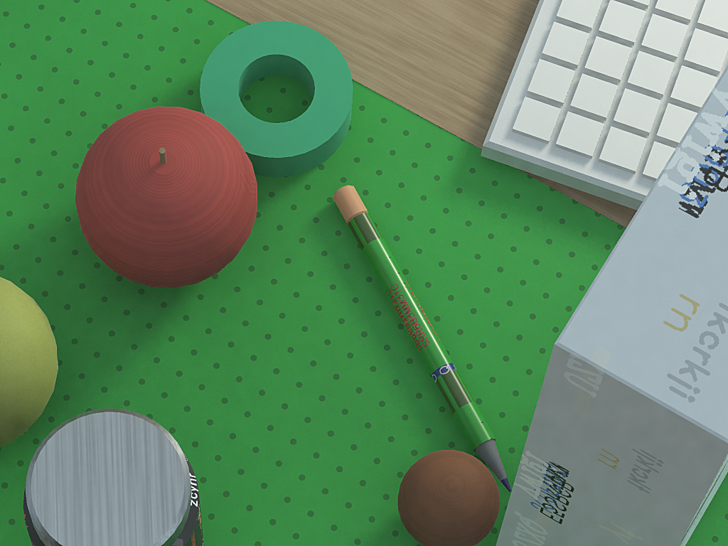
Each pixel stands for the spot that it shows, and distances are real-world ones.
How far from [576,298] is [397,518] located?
0.395 feet

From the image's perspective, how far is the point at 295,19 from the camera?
3.506 feet

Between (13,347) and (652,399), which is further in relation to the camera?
(13,347)

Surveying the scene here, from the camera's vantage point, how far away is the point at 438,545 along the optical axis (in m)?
0.957

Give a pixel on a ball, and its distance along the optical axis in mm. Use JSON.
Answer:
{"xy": [448, 500], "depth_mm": 948}

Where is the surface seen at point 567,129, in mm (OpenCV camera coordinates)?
(85, -60, 1034)

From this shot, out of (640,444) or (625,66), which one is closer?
(640,444)

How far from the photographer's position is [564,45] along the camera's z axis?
104.9cm

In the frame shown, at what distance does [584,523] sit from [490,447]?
180mm

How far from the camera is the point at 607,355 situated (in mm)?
696

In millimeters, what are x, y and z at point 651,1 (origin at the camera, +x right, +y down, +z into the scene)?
(123, -116, 1062)

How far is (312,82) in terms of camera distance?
1.041m

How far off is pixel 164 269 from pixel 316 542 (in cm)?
12.3

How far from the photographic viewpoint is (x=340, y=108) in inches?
40.62

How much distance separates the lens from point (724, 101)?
72.7cm

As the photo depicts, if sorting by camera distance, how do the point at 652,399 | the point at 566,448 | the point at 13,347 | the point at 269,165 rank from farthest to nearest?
the point at 269,165 > the point at 13,347 > the point at 566,448 > the point at 652,399

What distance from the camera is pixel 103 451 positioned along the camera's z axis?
0.863m
